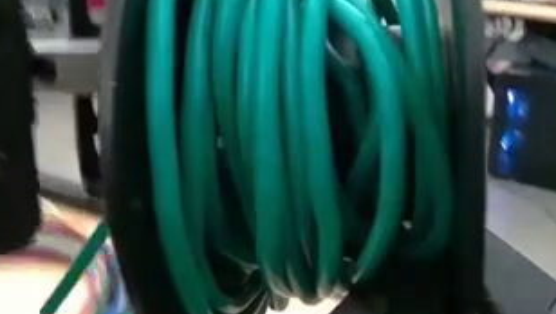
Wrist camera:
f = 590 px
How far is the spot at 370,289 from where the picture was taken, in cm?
It's 7.2 centimeters away.
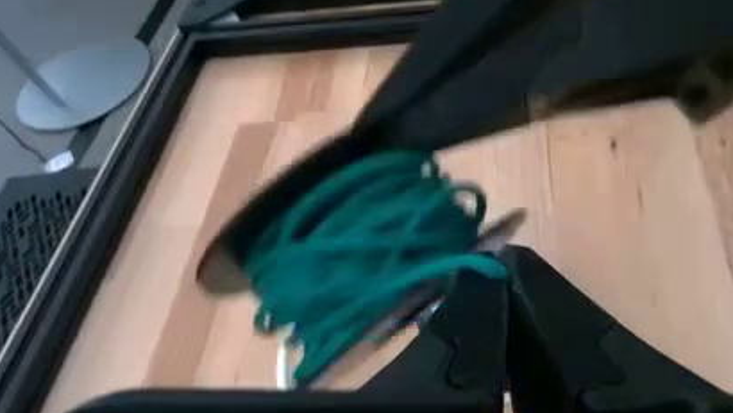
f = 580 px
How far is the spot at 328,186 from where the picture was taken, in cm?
It's 12.0 centimeters away.
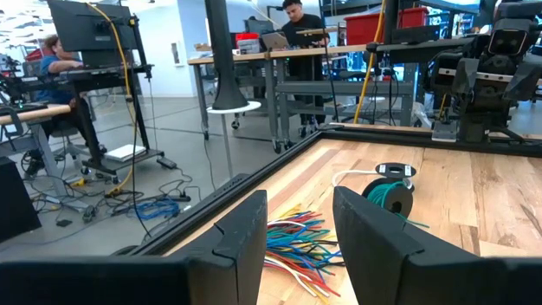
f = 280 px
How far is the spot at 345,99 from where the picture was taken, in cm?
It's 279.3 centimeters away.
